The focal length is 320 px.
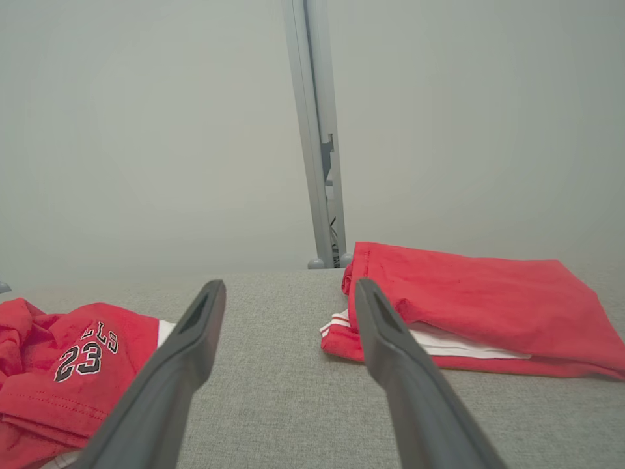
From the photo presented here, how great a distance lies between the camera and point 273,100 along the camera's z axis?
60.5cm

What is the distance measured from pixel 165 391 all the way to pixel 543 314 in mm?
266

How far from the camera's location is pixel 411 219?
67.3 centimetres

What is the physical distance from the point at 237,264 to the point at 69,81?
0.507m

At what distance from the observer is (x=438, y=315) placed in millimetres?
240

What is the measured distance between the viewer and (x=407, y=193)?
2.144 ft

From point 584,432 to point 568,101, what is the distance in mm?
567

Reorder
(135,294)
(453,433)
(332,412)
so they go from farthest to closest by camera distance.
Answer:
(135,294), (332,412), (453,433)

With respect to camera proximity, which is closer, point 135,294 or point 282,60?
point 135,294

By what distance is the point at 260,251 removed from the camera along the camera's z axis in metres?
0.729

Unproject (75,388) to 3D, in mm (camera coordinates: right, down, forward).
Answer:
(-157, 102, 190)

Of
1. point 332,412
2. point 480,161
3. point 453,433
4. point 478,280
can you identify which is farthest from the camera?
point 480,161

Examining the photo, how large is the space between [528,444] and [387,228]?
52.5 cm

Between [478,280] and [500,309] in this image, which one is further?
[478,280]

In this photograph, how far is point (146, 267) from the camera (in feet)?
2.547

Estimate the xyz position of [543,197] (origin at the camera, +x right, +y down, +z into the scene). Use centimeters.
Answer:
(42.5, -6.7, 62.6)

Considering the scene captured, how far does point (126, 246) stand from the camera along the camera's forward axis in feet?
2.487

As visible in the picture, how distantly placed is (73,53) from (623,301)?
0.898 m

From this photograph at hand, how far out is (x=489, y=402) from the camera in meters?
0.207

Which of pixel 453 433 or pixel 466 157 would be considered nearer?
pixel 453 433

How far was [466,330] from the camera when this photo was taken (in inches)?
9.29

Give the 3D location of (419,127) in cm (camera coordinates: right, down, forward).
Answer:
(18.9, -18.9, 60.5)

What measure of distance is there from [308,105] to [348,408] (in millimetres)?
533
